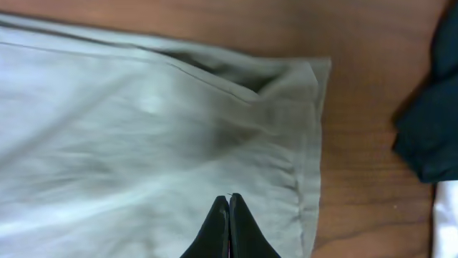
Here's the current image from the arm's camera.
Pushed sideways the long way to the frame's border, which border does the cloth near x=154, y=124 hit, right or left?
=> right
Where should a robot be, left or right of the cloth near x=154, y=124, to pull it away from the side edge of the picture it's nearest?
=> right
